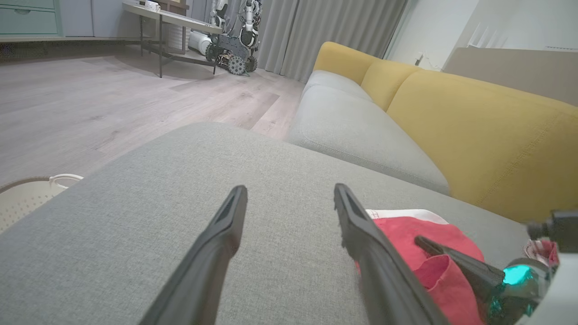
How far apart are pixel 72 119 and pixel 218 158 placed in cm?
109.0

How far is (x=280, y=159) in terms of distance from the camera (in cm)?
43.5

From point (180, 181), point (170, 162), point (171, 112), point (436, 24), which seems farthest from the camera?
point (436, 24)

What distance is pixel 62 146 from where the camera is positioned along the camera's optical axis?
2.745 feet

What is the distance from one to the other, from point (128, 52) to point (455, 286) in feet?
9.319

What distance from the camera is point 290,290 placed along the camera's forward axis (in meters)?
0.223

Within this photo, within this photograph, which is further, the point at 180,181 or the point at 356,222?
the point at 180,181

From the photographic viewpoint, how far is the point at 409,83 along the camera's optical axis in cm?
138.6

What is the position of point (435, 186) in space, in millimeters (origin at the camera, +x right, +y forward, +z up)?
(475, 709, -45)

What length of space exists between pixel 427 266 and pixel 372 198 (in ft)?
0.601

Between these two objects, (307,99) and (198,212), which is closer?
(198,212)

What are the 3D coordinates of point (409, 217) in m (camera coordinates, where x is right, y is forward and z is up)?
(0.153, 0.279, -0.057)

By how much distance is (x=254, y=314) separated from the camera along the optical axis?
7.83 inches

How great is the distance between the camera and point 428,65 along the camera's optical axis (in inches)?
71.89

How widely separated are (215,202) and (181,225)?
0.173 ft

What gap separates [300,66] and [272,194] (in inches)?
138.98

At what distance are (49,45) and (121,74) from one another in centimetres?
77.3

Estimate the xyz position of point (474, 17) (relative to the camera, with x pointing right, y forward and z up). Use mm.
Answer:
(1276, 1439, 1068)

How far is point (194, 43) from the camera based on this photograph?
298.1cm

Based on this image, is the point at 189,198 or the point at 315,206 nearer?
the point at 189,198

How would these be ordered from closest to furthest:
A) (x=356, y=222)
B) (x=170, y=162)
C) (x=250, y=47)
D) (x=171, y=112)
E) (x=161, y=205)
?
(x=356, y=222) → (x=161, y=205) → (x=170, y=162) → (x=171, y=112) → (x=250, y=47)

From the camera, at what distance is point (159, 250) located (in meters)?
0.220

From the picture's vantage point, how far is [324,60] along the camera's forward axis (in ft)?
8.634
